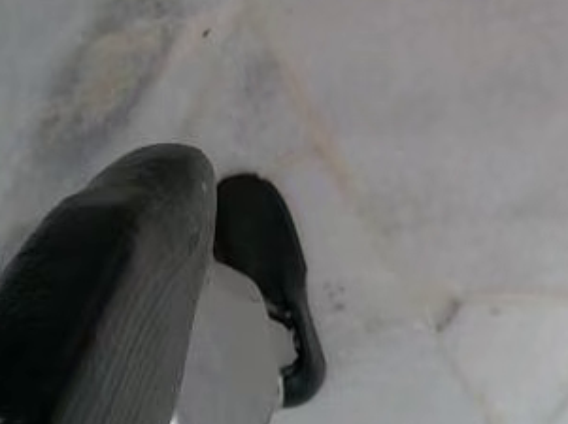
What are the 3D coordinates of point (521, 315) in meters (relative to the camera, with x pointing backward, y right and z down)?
(-0.656, 0.202, 0.088)

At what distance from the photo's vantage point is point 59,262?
0.233ft

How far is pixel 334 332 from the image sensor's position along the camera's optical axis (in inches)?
26.57

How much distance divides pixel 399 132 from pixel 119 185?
569 millimetres

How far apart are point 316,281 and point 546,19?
29.8 cm

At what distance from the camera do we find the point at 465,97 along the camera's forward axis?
638mm

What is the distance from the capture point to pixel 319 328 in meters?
0.674

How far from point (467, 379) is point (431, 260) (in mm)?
107

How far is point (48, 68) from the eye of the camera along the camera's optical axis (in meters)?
0.662

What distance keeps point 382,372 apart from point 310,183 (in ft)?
0.570

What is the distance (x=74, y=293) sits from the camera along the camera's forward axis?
67 mm

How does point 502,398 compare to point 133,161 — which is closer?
point 133,161

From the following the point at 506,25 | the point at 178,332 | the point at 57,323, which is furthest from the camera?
the point at 506,25

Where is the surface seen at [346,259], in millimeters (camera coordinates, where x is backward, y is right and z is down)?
(-663, 53, 39)

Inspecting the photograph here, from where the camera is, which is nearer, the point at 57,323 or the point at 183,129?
the point at 57,323

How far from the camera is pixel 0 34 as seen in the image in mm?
661

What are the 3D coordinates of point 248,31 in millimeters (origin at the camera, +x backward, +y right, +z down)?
(-647, -32, -155)

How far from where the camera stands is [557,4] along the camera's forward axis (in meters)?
0.621

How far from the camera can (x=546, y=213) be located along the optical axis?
0.640 meters

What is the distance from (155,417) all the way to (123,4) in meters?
0.613

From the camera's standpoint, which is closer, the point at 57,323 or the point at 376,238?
the point at 57,323

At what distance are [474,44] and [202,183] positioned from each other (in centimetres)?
57.7

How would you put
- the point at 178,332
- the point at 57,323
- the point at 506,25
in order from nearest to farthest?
the point at 57,323
the point at 178,332
the point at 506,25
